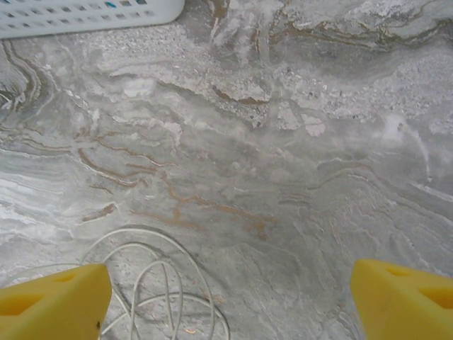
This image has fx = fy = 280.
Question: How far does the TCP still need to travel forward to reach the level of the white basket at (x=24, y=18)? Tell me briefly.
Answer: 14.7 centimetres ahead.

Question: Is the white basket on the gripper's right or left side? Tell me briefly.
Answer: Left!

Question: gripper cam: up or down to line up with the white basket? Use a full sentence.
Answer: It has to go up to point at the white basket.

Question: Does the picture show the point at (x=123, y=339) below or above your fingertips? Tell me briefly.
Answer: The point at (x=123, y=339) appears below the fingertips in the picture.

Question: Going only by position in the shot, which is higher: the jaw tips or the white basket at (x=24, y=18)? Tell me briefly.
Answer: In the shot, the white basket at (x=24, y=18) appears higher than the jaw tips.

